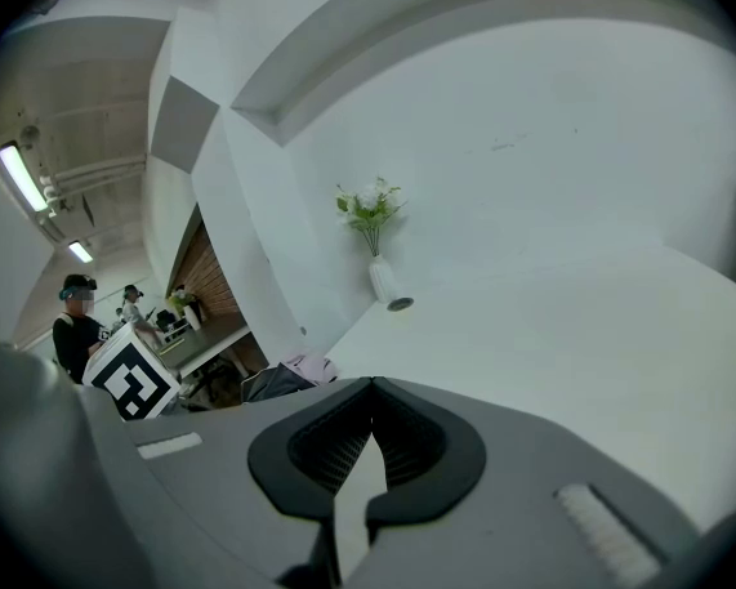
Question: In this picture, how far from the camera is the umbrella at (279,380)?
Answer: 229 mm

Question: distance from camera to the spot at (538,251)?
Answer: 336 mm

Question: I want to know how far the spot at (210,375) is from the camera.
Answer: 1828 mm

